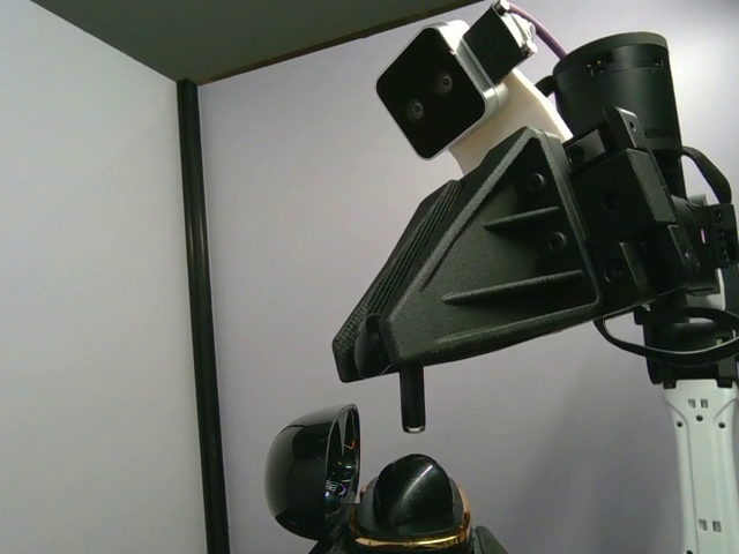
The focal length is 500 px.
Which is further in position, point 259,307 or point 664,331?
point 259,307

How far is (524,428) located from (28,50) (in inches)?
35.04

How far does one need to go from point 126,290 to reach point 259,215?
257 mm

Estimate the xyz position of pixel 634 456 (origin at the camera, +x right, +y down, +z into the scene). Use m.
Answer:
(0.378, 0.256, 0.683)

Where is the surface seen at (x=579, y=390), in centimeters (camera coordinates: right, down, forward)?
(31.0, 16.8, 71.6)

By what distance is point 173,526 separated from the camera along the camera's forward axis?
870 mm

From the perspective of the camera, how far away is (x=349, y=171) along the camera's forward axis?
34.76 inches

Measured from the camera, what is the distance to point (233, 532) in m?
0.942

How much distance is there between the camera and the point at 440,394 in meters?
0.798

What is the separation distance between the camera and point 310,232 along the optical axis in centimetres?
90.7

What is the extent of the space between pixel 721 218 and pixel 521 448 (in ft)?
1.872

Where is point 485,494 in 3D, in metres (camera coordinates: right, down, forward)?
(0.180, 0.337, 0.761)

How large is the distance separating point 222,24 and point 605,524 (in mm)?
1399

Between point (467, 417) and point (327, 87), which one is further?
point (327, 87)

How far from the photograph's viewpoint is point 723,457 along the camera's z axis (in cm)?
40.8

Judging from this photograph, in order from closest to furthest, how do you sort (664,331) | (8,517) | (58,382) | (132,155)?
(664,331), (8,517), (58,382), (132,155)

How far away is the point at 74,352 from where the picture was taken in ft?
2.447

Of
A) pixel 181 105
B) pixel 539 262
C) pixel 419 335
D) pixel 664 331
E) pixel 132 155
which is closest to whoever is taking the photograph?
pixel 419 335

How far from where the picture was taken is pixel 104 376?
784mm

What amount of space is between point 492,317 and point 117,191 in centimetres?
84.1

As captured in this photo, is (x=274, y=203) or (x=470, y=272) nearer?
(x=470, y=272)

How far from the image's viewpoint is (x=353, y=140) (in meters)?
0.883

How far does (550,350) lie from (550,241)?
63.8 cm
